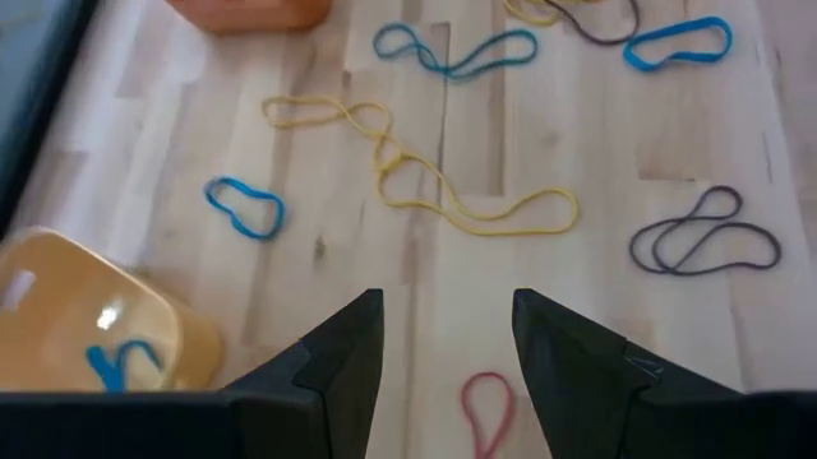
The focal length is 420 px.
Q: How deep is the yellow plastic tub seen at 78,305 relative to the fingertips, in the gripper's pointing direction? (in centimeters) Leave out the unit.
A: 17
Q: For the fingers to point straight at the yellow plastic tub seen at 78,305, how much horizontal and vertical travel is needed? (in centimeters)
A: 26 left and 10 down
